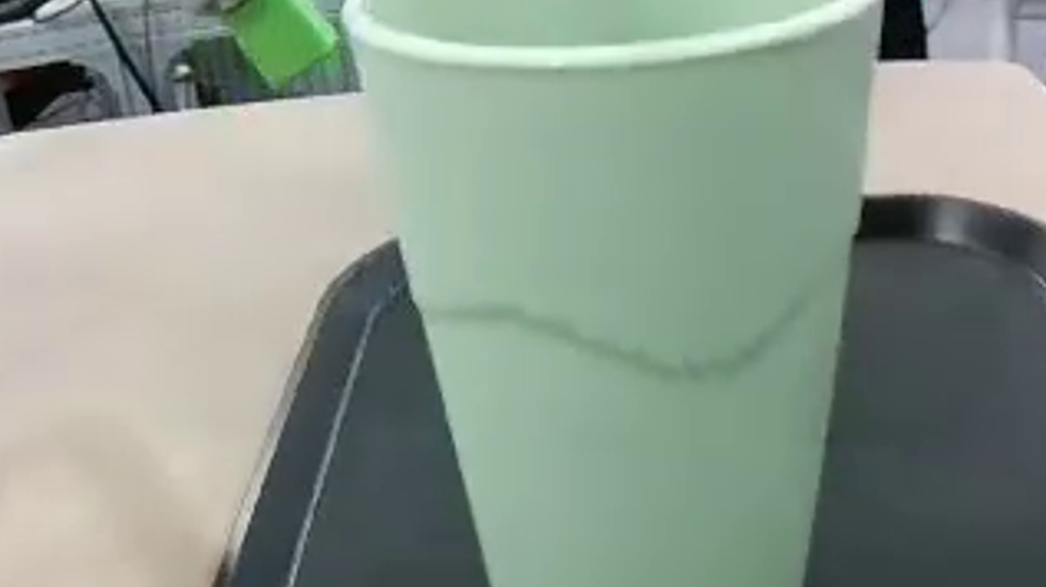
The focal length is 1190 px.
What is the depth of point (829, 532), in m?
0.302
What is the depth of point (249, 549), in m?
0.302
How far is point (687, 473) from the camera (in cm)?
20.2
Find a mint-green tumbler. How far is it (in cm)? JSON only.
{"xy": [615, 100], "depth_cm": 16.1}
